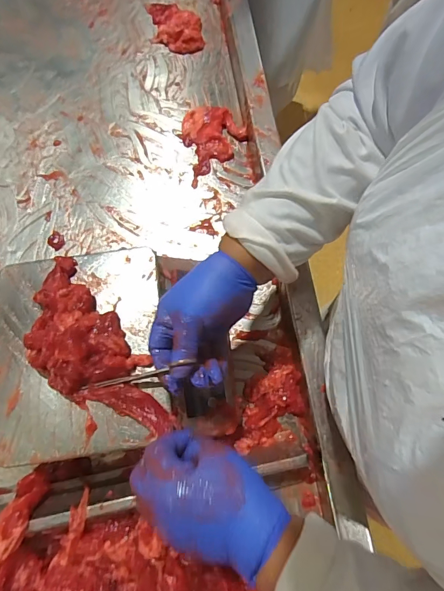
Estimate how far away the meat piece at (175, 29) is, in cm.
65.9
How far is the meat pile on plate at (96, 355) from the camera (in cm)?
40.0
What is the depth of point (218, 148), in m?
0.611
